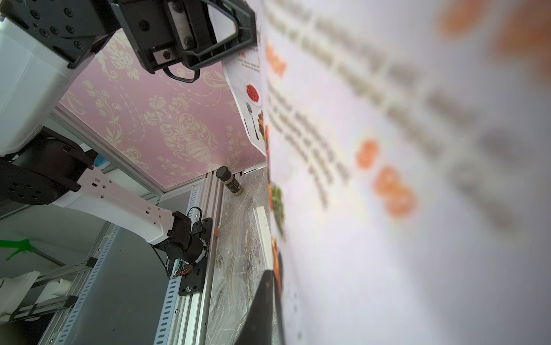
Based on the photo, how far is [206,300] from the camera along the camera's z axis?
48.3 centimetres

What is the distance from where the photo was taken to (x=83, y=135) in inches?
23.99

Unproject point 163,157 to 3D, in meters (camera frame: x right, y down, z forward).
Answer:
(-0.428, -0.040, 0.734)

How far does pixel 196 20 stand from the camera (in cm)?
14.3

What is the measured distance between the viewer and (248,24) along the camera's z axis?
109 millimetres

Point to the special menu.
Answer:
(387, 149)

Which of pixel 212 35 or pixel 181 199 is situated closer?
pixel 212 35

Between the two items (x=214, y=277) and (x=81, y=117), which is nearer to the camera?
(x=214, y=277)

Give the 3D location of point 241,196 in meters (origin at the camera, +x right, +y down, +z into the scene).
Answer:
(-0.115, 0.086, 0.648)

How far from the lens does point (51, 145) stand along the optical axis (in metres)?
0.31

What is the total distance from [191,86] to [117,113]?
25.8 centimetres

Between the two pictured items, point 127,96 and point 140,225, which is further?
point 127,96

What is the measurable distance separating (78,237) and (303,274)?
61.41 inches

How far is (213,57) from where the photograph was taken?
0.480ft

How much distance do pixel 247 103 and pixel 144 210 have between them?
0.38m

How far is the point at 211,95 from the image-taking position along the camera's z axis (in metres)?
0.59

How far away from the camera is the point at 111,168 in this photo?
2.636ft

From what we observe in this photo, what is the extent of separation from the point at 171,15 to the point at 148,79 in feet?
1.68
